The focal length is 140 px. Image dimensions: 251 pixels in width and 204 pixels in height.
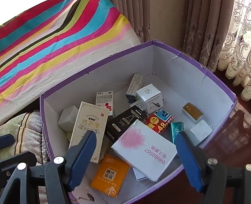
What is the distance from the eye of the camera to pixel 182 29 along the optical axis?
866 mm

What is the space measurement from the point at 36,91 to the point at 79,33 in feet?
0.823

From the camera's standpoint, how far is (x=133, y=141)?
21.2cm

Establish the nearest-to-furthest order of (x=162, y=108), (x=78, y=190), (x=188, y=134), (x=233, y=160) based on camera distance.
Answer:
1. (x=78, y=190)
2. (x=188, y=134)
3. (x=162, y=108)
4. (x=233, y=160)

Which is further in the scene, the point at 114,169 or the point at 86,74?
the point at 86,74

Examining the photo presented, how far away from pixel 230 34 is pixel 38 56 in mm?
1051

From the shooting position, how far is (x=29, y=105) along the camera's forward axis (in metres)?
0.250

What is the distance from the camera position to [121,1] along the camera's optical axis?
1.526ft

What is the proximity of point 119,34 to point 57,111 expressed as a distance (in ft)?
0.822

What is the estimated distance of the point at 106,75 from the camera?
0.315 metres

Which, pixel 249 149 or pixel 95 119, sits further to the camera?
pixel 249 149

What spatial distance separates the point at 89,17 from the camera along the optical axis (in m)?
0.414

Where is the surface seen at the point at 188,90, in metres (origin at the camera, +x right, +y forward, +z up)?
(0.148, 0.305, 0.026)

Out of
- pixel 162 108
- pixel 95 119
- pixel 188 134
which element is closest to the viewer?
pixel 95 119

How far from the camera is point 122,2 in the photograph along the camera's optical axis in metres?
0.491

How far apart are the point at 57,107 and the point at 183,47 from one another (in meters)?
0.992

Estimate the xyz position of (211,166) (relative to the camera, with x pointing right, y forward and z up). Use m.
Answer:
(0.048, 0.063, -0.038)

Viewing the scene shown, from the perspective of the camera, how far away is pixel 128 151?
20.3 cm

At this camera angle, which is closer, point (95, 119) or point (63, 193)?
point (63, 193)

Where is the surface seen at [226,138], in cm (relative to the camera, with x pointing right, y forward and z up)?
(64.0, 70.7, -24.8)

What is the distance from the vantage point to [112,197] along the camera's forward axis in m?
0.222

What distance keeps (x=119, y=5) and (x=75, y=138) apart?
20.78 inches

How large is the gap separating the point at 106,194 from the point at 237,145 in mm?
897
